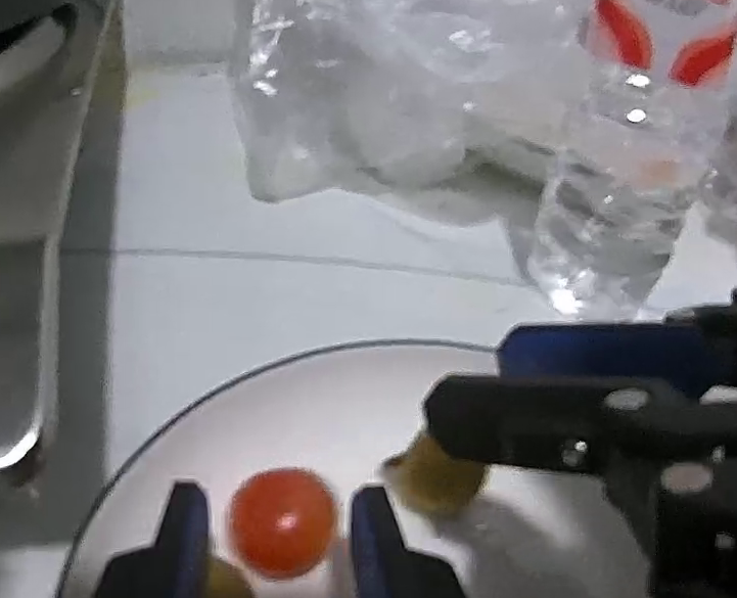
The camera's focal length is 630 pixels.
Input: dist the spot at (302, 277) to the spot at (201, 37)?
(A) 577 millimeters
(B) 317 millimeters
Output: B
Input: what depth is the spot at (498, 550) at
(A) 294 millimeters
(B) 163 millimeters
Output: B
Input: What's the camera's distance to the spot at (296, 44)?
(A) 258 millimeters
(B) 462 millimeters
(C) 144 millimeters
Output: A
